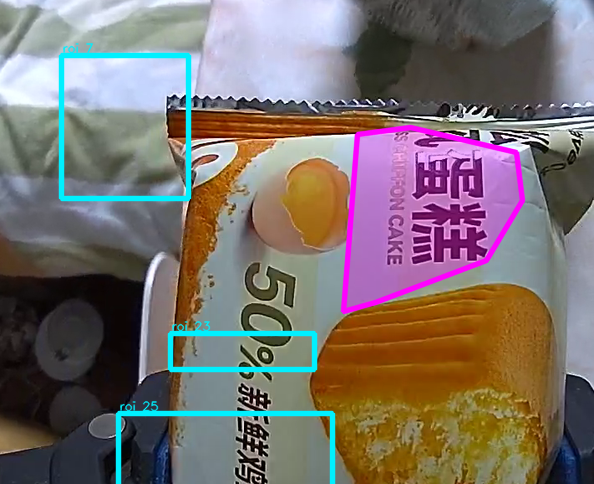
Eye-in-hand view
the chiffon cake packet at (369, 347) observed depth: 7.3 centimetres
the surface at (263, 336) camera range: 7.6 centimetres
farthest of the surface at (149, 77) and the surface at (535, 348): The surface at (149, 77)
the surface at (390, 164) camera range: 8.1 centimetres
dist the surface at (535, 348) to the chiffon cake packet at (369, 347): 2.5 centimetres
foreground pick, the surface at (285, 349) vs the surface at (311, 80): The surface at (285, 349)
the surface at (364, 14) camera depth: 24.1 centimetres
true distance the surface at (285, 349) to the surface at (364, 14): 21.4 centimetres
